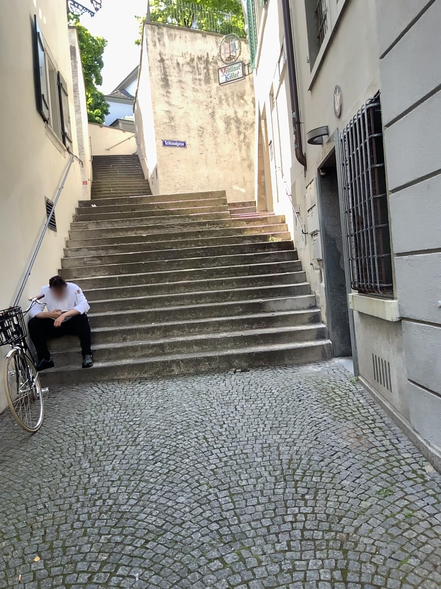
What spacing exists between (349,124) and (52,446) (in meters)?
3.29

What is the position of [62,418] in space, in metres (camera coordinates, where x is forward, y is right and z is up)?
(4.18, -1.36, -1.07)

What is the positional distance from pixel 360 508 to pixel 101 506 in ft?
4.62

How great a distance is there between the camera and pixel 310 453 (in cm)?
316

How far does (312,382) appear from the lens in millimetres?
4648

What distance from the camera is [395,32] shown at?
9.28ft

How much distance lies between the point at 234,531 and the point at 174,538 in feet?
0.96

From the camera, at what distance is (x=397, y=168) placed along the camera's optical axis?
293 cm

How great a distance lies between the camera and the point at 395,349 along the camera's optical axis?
3334 mm

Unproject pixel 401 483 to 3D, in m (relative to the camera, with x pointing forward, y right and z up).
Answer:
(2.67, 0.98, -1.03)

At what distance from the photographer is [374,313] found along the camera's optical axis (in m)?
3.61

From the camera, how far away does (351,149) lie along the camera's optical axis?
12.2 ft

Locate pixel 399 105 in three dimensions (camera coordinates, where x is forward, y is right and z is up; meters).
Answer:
(2.81, 1.02, 1.07)

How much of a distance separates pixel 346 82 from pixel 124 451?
329 centimetres

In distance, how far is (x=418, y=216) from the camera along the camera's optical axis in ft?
9.12

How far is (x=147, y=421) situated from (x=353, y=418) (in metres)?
1.63

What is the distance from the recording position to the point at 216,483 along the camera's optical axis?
290cm

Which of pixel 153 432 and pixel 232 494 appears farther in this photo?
pixel 153 432

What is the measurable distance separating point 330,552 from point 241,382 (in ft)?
8.95
